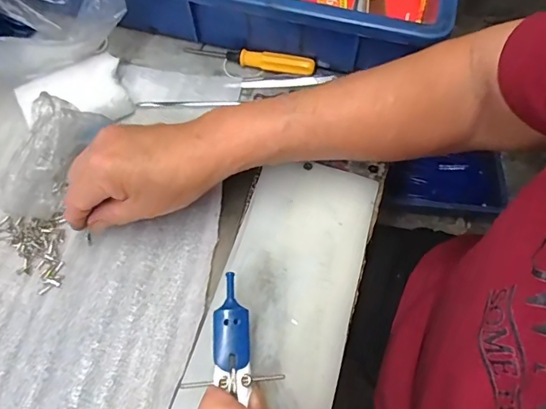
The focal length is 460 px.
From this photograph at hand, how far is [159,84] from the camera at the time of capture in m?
0.414

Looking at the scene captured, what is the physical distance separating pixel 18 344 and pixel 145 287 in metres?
0.085

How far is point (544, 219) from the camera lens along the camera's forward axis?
0.723 ft

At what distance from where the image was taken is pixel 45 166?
31.4cm

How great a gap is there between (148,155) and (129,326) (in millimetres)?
118

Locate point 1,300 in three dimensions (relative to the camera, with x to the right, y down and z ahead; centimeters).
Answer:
(-18.4, 6.5, 32.1)

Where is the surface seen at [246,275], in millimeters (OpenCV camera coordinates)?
(-18, 49, 322)

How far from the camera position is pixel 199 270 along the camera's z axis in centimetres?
32.7

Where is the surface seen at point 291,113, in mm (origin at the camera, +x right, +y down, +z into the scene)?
(12, -59, 292)

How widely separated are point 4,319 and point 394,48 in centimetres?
34.1

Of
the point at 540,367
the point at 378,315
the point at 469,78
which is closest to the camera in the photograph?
the point at 540,367

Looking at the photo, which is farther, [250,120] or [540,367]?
[250,120]

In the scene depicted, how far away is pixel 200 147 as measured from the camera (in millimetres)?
289

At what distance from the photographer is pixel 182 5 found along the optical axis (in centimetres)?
38.3

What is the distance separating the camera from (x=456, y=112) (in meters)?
0.290

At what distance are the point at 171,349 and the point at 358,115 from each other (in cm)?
19.4

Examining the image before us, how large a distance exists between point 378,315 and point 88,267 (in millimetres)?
280

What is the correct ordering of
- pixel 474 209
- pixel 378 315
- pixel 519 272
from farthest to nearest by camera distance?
1. pixel 474 209
2. pixel 378 315
3. pixel 519 272

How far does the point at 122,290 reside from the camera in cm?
32.3

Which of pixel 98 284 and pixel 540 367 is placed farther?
pixel 98 284

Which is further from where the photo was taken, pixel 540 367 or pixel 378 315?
pixel 378 315

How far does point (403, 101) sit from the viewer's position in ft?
0.940

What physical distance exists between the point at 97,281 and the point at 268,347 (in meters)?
0.128
